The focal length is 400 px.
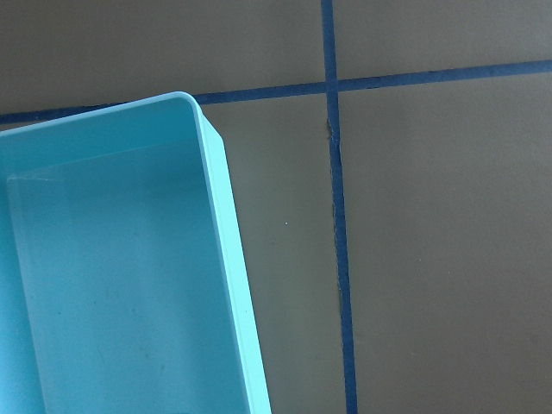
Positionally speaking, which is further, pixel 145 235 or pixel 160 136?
pixel 145 235

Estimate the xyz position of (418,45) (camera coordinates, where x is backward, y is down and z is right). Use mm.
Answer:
(-354, -143, 126)

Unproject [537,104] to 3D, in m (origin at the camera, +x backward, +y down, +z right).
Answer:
(-0.344, -0.088, 0.226)

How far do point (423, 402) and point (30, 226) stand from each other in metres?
0.408

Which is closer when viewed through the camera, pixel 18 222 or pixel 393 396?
pixel 393 396

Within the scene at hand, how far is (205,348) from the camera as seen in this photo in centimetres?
37.5

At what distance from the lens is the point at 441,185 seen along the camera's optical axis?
35.4 centimetres

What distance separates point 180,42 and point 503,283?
14.42 inches

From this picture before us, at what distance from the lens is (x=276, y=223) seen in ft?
1.214

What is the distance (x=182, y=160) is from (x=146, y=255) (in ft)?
0.318

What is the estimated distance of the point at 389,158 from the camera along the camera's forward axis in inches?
14.11

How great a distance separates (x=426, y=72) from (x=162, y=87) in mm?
243

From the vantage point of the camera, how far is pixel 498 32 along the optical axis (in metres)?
0.347

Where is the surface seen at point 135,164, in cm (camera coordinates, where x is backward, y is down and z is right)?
(-38.0, -3.9, -13.4)

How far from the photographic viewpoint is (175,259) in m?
0.377

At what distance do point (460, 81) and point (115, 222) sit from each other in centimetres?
34.2

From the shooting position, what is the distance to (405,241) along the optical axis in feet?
1.176

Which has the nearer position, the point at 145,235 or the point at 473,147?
the point at 473,147

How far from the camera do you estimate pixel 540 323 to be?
0.347m

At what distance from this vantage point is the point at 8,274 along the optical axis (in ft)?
1.248

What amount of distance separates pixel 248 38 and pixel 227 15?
0.030 metres
